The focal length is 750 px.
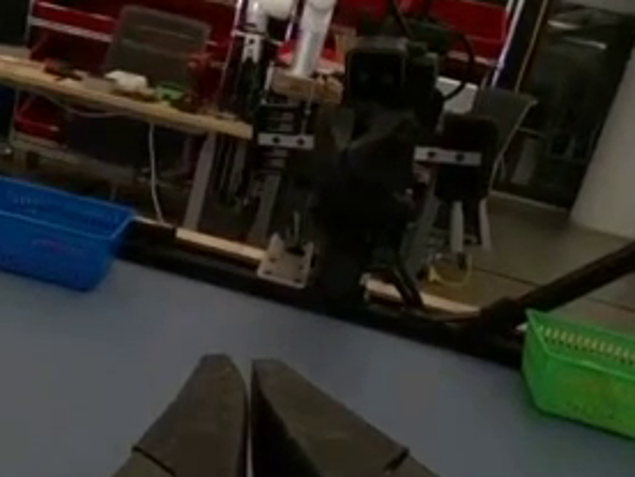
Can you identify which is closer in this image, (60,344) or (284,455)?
(284,455)

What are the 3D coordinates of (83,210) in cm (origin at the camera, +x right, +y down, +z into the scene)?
(-23.4, -2.8, 72.1)

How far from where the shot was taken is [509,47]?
468.1 cm

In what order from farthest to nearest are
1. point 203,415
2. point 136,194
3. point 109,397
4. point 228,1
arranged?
point 228,1
point 136,194
point 109,397
point 203,415

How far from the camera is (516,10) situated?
4444mm

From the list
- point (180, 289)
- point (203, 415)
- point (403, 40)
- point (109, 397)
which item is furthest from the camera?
point (180, 289)

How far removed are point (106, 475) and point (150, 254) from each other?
388mm

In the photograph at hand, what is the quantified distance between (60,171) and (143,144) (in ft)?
2.12

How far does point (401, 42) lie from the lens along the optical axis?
598mm

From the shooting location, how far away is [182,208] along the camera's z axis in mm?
3265

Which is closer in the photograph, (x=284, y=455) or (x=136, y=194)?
(x=284, y=455)

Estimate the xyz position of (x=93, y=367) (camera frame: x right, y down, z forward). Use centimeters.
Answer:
(-16.0, 9.2, 51.2)

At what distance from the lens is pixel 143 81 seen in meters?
3.18

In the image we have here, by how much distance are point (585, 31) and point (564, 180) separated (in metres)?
0.88

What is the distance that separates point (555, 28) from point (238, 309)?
14.595 ft

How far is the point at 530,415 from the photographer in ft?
2.15

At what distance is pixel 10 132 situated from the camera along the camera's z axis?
11.817 feet

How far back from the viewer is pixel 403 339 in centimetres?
75.5

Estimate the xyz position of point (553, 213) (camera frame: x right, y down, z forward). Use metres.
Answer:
(1.485, -0.156, 5.162)

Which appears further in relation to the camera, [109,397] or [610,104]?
[610,104]

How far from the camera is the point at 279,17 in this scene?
2759 mm

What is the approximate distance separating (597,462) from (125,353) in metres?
0.37

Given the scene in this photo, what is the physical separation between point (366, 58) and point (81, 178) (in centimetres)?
318.5
